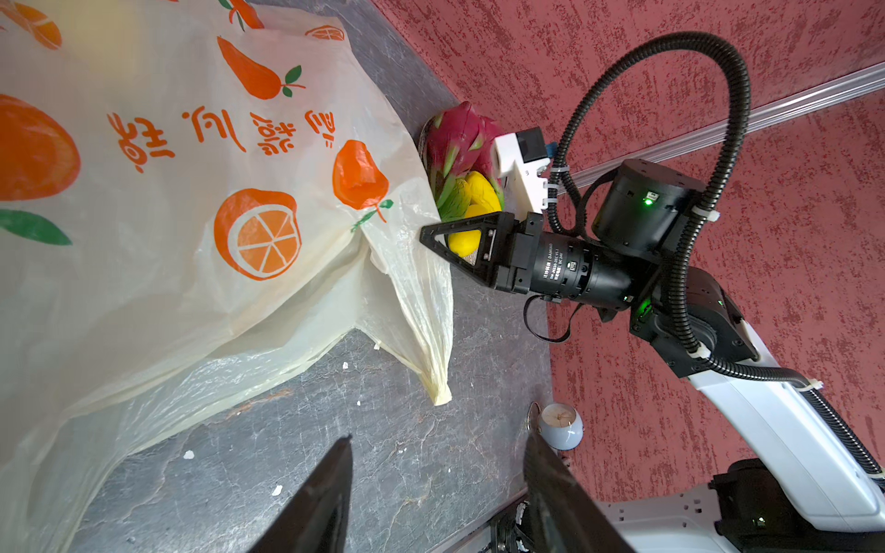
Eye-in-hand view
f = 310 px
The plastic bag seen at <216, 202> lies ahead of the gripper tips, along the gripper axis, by 10.2 cm.
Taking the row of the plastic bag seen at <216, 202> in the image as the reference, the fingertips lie below it.
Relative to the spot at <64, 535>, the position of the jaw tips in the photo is higher.
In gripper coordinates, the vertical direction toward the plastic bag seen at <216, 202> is up.
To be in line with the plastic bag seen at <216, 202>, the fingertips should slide 11.9 cm left.
